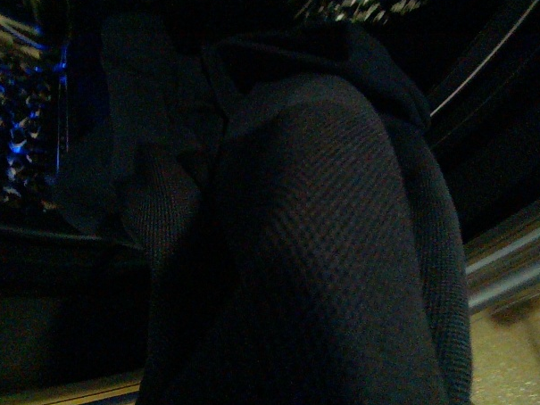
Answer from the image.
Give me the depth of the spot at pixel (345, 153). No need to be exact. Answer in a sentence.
The range from the camera to the spot at pixel (345, 153) is 60 mm.
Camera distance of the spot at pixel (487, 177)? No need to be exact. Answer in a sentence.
The spot at pixel (487, 177) appears at a camera distance of 220 mm.
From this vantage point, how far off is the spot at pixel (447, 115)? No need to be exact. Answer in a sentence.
The range from the camera to the spot at pixel (447, 115) is 261 mm.
